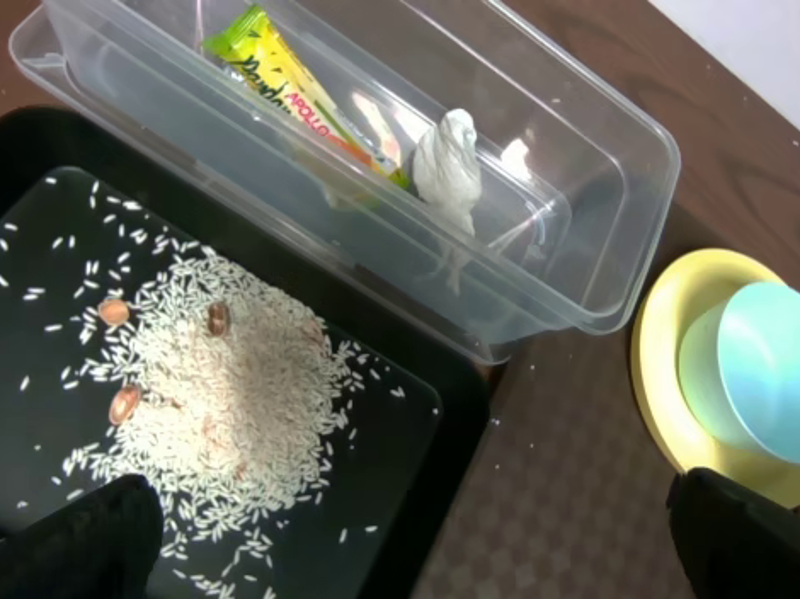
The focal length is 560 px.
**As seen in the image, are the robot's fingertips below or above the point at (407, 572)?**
Above

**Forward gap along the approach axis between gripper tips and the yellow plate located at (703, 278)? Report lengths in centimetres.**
32

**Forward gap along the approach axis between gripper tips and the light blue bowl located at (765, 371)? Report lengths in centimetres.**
28

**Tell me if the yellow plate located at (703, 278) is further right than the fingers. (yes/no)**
Yes

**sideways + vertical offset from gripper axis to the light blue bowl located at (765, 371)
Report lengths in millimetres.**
right: 261, down: 146

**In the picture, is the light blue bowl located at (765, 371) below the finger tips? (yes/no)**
No

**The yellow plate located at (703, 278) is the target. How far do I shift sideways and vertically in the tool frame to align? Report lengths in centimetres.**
right: 22, down: 9

